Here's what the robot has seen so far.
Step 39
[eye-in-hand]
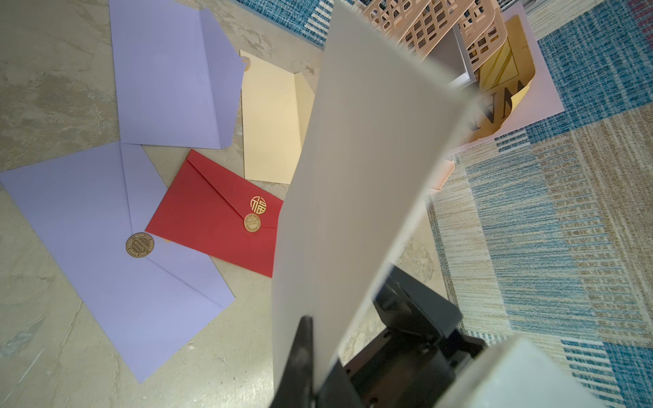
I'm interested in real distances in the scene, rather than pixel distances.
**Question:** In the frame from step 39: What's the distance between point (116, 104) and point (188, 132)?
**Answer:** My estimate is 0.076 m.

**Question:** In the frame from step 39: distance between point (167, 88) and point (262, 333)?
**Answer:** Straight line: 0.325 m.

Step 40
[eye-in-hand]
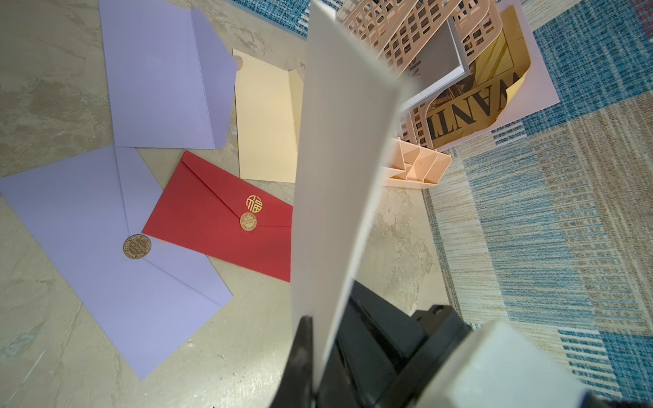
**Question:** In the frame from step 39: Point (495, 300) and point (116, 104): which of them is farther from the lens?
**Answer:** Point (495, 300), by depth.

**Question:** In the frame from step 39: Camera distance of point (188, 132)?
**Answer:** Roughly 0.303 m from the viewpoint.

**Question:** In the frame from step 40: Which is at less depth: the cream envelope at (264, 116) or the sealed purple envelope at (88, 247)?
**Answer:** Looks like the sealed purple envelope.

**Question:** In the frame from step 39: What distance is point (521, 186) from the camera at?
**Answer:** Roughly 0.544 m from the viewpoint.

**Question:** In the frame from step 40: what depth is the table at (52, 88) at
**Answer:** The table at (52, 88) sits about 0.239 m away.

